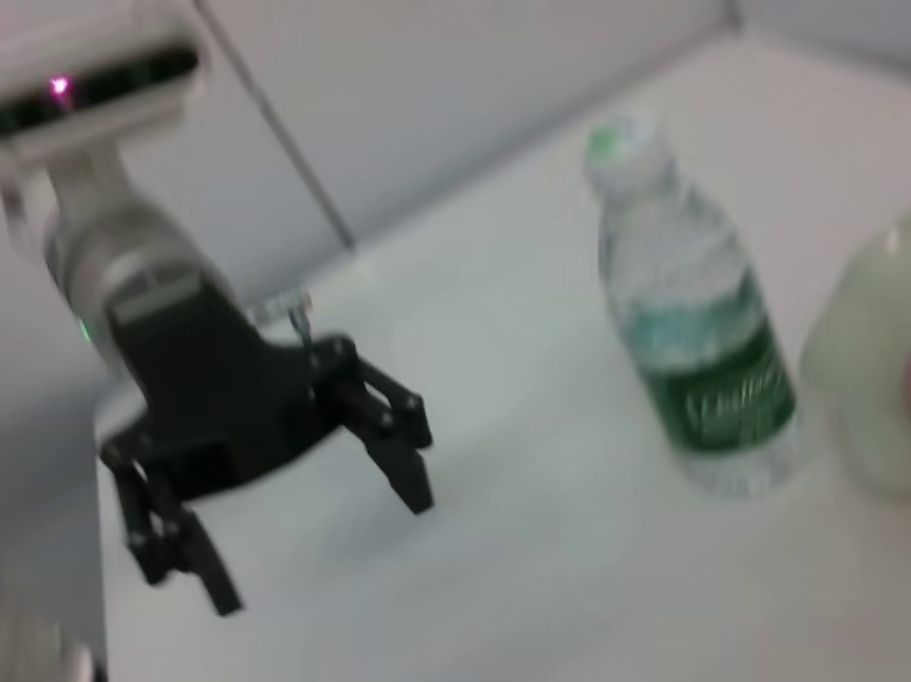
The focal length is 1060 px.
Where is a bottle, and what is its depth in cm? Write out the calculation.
Pixel: (688, 315)
Edge pixels: (617, 330), (757, 282)
Size in the image = sqrt((757 - 617)^2 + (330 - 282)^2) = 148 px
True size: about 5.6 cm
Distance from the camera = focal length * true size / size in the image = 1060 * 5.6 / 148 = 40.1 cm
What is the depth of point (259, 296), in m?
0.862
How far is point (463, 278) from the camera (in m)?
0.730
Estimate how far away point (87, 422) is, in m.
0.862
